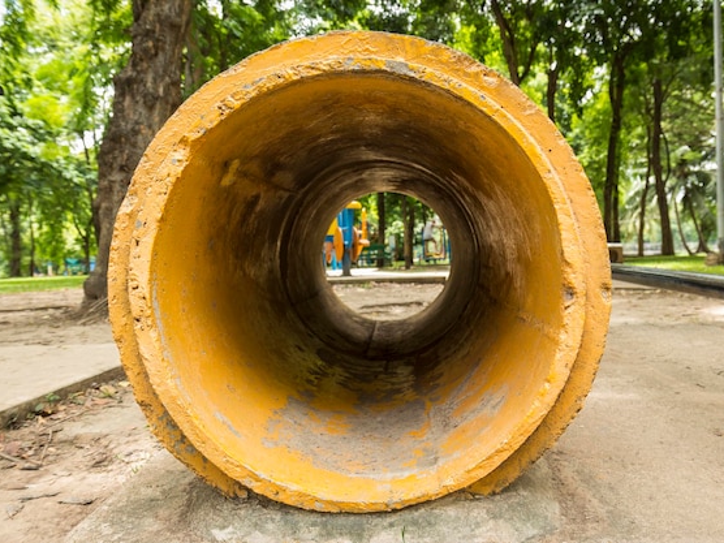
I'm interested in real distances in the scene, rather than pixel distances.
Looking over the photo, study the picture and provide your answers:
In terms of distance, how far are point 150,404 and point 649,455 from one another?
6.73 feet

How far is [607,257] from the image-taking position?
5.89ft

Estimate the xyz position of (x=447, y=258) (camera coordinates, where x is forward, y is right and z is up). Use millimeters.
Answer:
(33741, 4999, 765)

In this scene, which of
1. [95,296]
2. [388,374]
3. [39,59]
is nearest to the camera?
[388,374]

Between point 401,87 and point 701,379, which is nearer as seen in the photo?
point 401,87

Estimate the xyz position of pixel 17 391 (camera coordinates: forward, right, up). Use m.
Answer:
(3.35, -2.03, -0.71)

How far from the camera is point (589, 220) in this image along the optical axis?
71.5 inches

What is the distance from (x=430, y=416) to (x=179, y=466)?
1087 millimetres

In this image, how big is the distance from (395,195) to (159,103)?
1844 cm

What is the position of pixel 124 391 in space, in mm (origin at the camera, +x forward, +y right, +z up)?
(3875, -1617, -815)

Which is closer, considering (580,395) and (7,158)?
(580,395)

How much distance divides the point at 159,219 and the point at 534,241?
1.39m

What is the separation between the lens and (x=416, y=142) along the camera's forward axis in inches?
128

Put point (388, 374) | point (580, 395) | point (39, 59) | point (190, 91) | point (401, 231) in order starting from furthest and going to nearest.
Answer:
point (401, 231), point (39, 59), point (190, 91), point (388, 374), point (580, 395)

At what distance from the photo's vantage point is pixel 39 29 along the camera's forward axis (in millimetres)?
17297

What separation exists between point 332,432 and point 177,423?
2.58ft

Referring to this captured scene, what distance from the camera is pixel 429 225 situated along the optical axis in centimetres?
2471

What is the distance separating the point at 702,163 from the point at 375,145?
129 feet

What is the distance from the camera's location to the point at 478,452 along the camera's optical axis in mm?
1825

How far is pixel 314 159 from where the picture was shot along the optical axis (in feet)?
12.3

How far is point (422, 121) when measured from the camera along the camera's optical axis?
258 cm

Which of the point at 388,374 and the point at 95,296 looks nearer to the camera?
the point at 388,374

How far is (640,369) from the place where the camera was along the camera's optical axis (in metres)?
4.13
